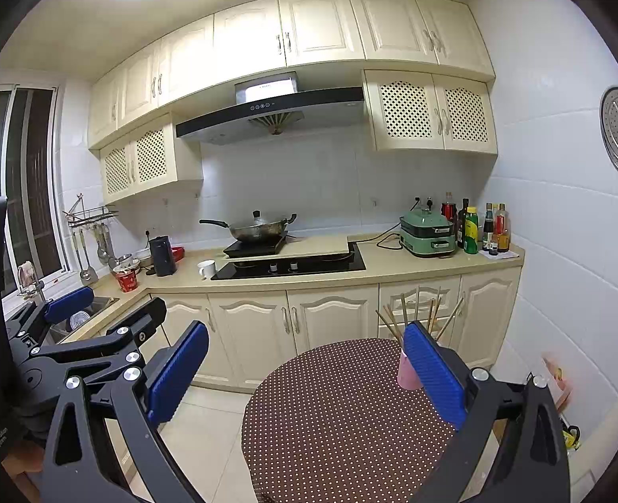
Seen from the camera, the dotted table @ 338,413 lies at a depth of 47 centimetres.
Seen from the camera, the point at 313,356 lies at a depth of 68 centimetres.
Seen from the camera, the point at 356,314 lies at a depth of 106 centimetres.
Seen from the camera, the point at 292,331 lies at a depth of 111 centimetres.
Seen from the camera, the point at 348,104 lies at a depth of 90 centimetres.
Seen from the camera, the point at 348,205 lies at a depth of 148 centimetres.
